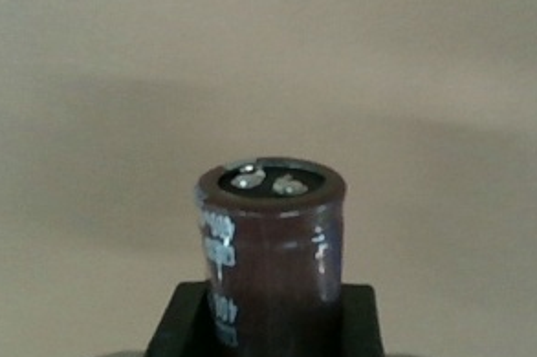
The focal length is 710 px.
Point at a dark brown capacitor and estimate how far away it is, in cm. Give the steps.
Location: (270, 315)
Edges: (215, 324), (341, 324)
Size in pixels = 341 - 215 = 126 px
True size ≈ 2.4 cm
Distance = focal length × true size / size in pixels = 710 × 2.4 / 126 = 13.5 cm
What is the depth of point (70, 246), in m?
0.26
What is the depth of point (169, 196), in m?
0.25
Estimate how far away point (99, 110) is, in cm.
23.9
